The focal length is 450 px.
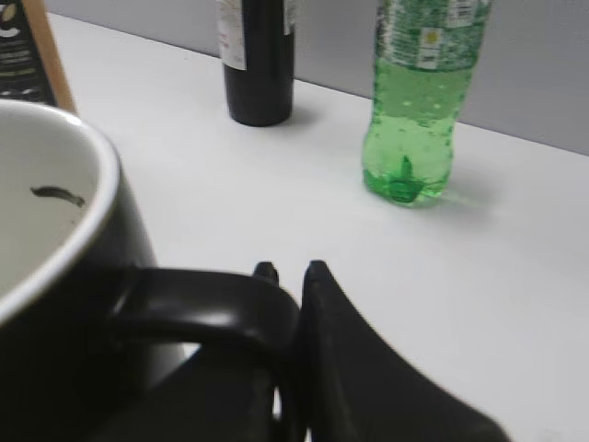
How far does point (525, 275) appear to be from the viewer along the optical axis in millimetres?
250

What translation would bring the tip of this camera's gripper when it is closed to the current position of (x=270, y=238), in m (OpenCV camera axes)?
(-0.015, -0.005, 0.149)

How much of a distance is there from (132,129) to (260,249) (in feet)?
0.60

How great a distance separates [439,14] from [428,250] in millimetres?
127

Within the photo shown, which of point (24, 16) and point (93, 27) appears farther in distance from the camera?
point (93, 27)

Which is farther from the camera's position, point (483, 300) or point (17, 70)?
point (17, 70)

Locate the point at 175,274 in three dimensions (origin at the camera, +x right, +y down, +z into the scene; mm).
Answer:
(-22, 13, 80)

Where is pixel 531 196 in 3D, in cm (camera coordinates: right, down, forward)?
(16.0, -0.5, 30.9)

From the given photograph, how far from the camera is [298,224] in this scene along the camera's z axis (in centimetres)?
28.1

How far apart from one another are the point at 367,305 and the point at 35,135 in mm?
171

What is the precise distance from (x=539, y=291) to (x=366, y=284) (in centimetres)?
9.1

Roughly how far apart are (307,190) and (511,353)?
0.16m

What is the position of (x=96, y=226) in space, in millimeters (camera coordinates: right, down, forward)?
(-32, 4, 73)

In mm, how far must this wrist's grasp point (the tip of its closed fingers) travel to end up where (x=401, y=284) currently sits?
135

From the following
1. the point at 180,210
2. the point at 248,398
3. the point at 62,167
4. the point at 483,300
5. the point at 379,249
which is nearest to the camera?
the point at 248,398

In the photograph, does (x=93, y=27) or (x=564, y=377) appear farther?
(x=93, y=27)

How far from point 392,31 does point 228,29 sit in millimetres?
143

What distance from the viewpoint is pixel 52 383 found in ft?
0.22

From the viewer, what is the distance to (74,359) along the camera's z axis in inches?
2.75

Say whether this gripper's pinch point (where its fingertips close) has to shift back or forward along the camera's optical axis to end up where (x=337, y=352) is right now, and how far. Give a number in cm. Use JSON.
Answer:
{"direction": "back", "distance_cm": 4.3}

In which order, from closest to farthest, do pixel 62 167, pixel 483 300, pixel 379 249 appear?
pixel 62 167
pixel 483 300
pixel 379 249

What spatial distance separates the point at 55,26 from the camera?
0.58m

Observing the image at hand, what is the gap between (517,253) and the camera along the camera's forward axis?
0.866 feet

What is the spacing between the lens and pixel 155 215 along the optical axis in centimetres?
28.7

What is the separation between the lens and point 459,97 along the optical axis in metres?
0.26

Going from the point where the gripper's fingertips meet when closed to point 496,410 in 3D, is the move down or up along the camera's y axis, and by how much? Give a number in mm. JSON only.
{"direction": "down", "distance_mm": 60}

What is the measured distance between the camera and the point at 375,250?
0.863ft
